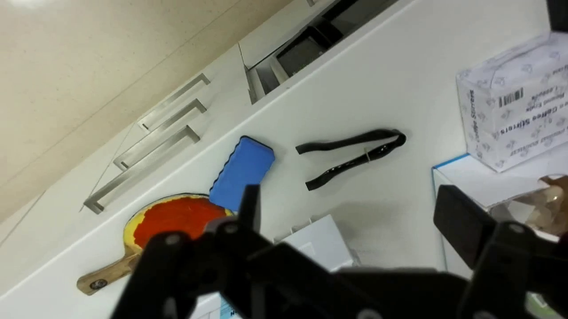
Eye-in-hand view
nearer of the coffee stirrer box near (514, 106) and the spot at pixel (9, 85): The coffee stirrer box near (514, 106)
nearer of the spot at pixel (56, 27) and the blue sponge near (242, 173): The blue sponge near (242, 173)
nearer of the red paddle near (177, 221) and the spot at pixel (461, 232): The spot at pixel (461, 232)
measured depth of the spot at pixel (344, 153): 48 cm
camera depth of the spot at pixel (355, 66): 42 cm
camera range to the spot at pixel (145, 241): 49 cm
